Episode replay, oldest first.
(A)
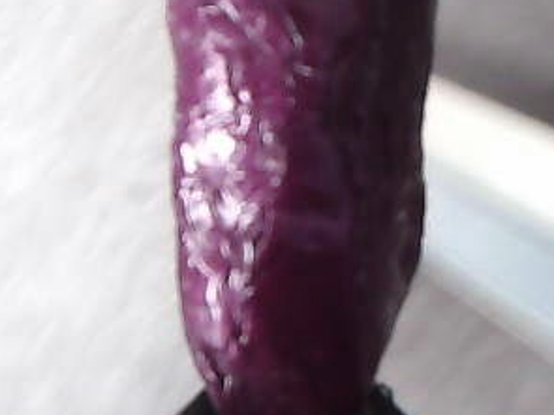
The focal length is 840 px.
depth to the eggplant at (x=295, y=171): 99 millimeters
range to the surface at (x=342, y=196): 100 millimeters
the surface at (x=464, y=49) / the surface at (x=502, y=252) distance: 104 millimeters
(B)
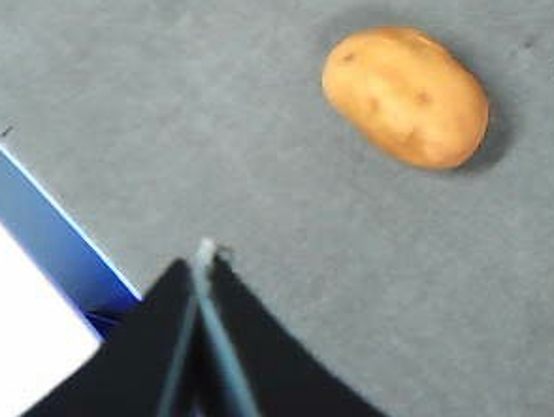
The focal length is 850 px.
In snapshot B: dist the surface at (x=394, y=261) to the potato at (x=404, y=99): 88 millimeters
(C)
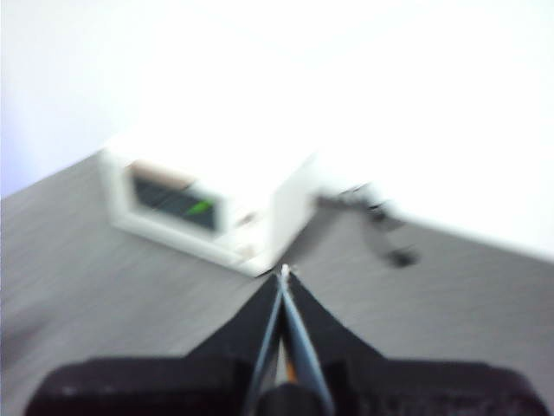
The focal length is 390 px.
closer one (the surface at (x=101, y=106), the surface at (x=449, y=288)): The surface at (x=449, y=288)
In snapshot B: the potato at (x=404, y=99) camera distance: 429 millimeters
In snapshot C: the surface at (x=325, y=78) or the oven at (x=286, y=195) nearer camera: The oven at (x=286, y=195)
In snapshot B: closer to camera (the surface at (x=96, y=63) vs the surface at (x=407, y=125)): The surface at (x=407, y=125)
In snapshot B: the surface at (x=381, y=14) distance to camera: 504 millimeters
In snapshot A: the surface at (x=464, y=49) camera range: 283 millimeters
